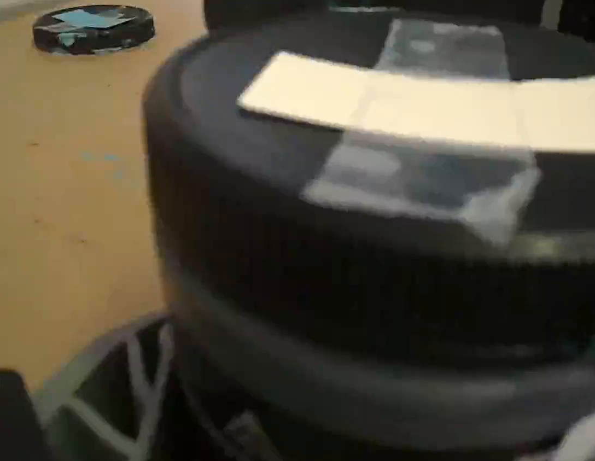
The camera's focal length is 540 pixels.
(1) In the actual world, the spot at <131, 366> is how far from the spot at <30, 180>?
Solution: 5.1 inches
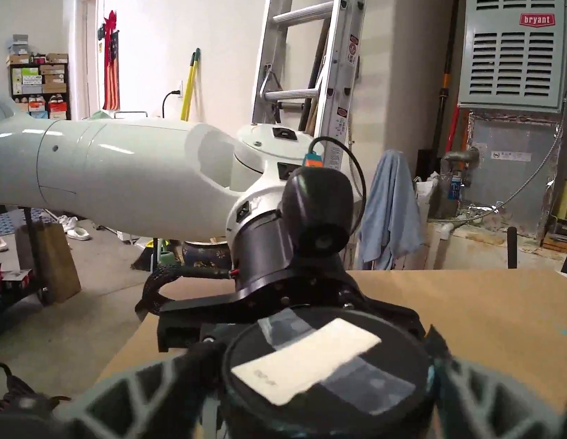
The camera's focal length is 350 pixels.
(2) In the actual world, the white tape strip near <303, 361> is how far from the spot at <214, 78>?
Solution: 91.3 inches
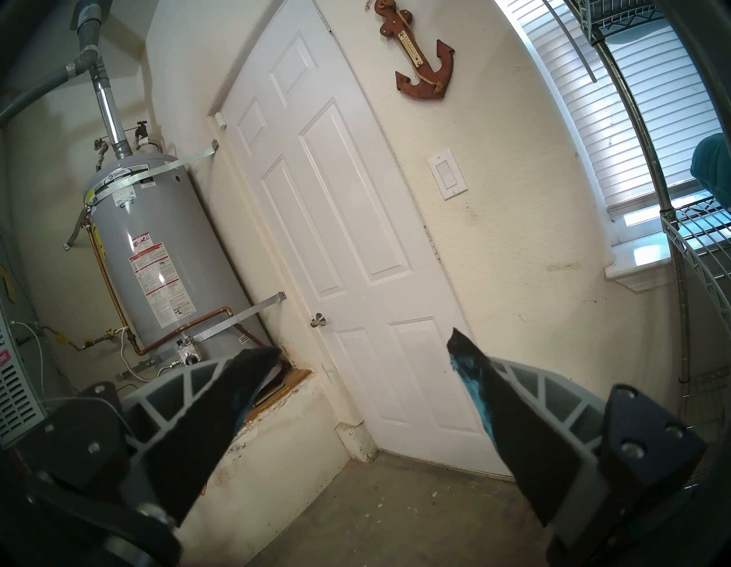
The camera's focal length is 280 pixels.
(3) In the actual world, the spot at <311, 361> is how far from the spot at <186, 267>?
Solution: 32.4 inches
